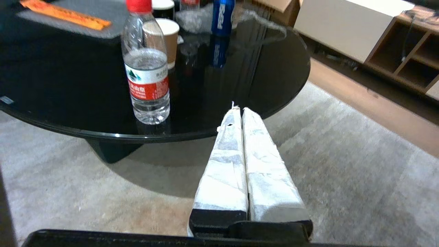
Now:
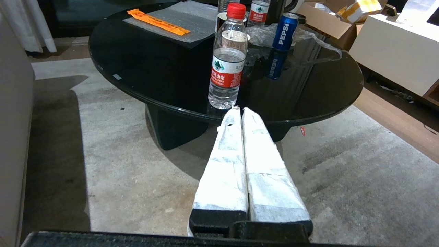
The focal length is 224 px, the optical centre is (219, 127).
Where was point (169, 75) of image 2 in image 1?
[83, 87]
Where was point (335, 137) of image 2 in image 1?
[291, 116]
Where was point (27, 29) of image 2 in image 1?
out of view
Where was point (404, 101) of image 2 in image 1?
[349, 68]
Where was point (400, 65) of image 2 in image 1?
[342, 33]
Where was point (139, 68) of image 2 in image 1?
[42, 82]
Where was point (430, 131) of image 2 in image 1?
[373, 95]
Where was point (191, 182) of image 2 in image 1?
[146, 195]
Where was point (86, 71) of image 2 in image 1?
out of view
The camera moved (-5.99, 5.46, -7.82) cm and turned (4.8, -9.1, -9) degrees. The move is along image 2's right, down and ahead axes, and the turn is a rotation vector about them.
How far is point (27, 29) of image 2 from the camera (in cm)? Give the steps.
Match in image 1: out of view, so can't triangulate
Depth ~ 127.6 cm
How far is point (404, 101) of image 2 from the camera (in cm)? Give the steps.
Match in image 1: (349, 68)
Lens distortion: small
Corrected for the turn = (349, 68) rotated by (-4.8, 9.1, 9) degrees = (406, 108)
Parallax in y = 108 - 101 = 7 px, too small to triangulate
Depth ~ 157.3 cm
